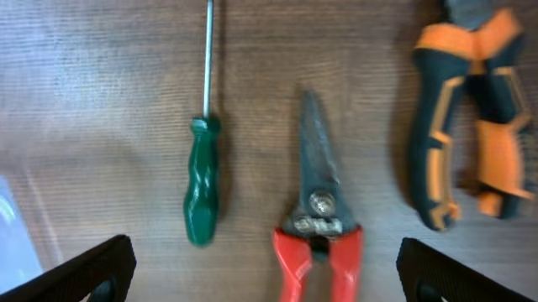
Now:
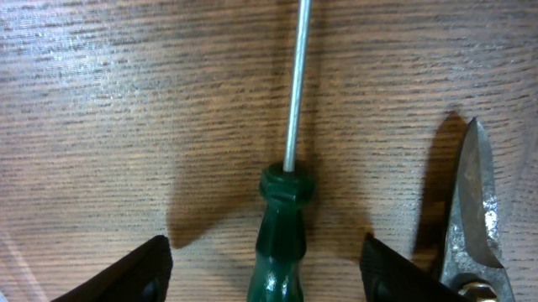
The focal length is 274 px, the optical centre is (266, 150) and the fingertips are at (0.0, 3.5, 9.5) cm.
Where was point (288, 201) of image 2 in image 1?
[204, 133]
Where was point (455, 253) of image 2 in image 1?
[307, 173]
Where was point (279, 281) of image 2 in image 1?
[199, 180]
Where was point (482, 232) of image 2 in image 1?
[321, 159]
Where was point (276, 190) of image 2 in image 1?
[197, 127]
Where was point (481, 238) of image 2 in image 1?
[321, 163]
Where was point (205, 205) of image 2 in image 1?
[161, 142]
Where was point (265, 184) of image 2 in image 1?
[193, 123]
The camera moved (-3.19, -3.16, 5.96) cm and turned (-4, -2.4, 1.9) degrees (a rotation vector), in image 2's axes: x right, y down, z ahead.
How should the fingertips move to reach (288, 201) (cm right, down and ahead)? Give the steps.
Match in image 1: (204, 133)
Lens distortion: small
Without the rotation = (204, 133) rotated by (4, 2.4, -1.9) degrees = (215, 116)
Shift in y = 116 - 201 = -85 px
Pixels from centre = 116 - 150 = -34 px
Depth = (focal length × move down - pixels from centre × move ahead) / shift = (274 × (-3.16) - (-34) × 5.96) / (-85) = (-865.84 - (-202.64)) / (-85) = -663.2 / (-85) = 7.8 cm
Right of the camera = (x - centre x) × depth / focal length = (288 - 266) × 7.8 / 274 = 0.6 cm
Down from the camera = (y - centre y) × depth / focal length = (201 - 150) × 7.8 / 274 = 1.5 cm
Offset = (right, down, depth) - fingertips = (0.6, 1.5, 7.8) - (0.0, 3.5, 9.5) = (0.6, -2.0, -1.7) cm
Is that point where the fingertips would close? no
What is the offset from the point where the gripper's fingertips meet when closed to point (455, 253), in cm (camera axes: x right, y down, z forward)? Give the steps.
Match in image 1: (307, 173)
Lens distortion: small
Without the rotation = (307, 173) rotated by (4, 2.4, -1.9) degrees = (319, 152)
Shift in x = 319 - 455 = -136 px
Pixels from centre = 319 - 266 = 53 px
Depth = (focal length × move right - pixels from centre × move ahead) / shift = (274 × (-3.19) - 53 × 5.96) / (-136) = (-874.06 - 315.88) / (-136) = -1189.94 / (-136) = 8.7 cm
Right of the camera = (x - centre x) × depth / focal length = (455 - 266) × 8.7 / 274 = 6.0 cm
Down from the camera = (y - centre y) × depth / focal length = (253 - 150) × 8.7 / 274 = 3.3 cm
Offset = (right, down, depth) - fingertips = (6.0, 3.3, 8.7) - (0.0, 3.5, 9.5) = (6.0, -0.2, -0.8) cm
Is that point where the fingertips would close? no
